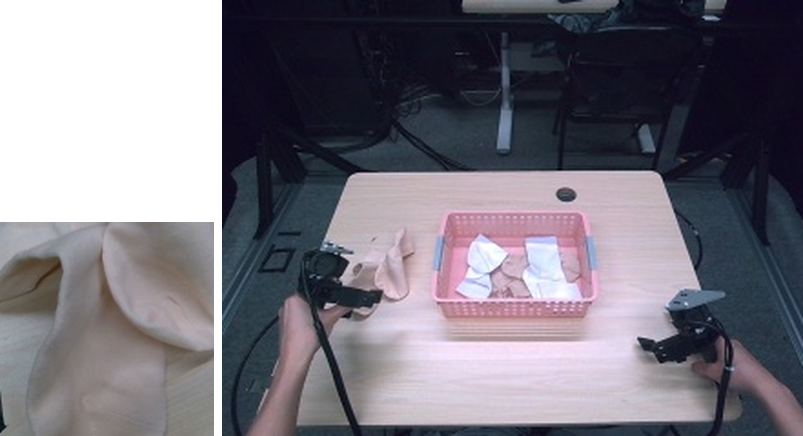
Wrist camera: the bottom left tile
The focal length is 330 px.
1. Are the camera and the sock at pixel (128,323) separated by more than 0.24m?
No
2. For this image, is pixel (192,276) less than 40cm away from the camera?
Yes
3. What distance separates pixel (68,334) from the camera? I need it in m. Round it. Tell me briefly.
The z-distance from the camera to pixel (68,334) is 0.16m.
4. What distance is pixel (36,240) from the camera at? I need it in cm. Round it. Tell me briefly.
The camera sees pixel (36,240) at a depth of 19cm.
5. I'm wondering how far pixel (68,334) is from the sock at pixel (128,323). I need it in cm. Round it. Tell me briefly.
A straight line from the sock at pixel (128,323) to pixel (68,334) would be 3cm long.
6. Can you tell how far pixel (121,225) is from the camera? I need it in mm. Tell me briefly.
The distance from the camera to pixel (121,225) is 171mm.
